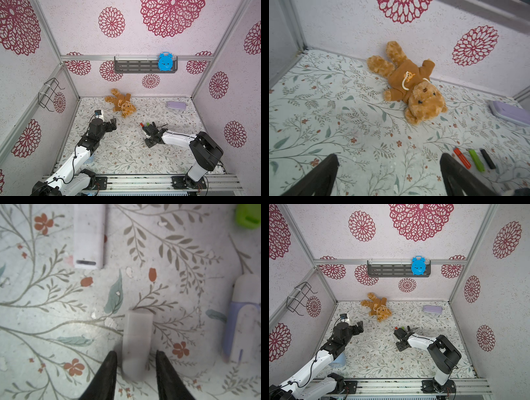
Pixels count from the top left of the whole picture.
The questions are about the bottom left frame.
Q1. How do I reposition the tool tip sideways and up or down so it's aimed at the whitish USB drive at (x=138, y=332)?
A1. right by 0.1 centimeters / up by 2.1 centimeters

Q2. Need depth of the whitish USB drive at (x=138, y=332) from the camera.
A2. 9.0 centimeters

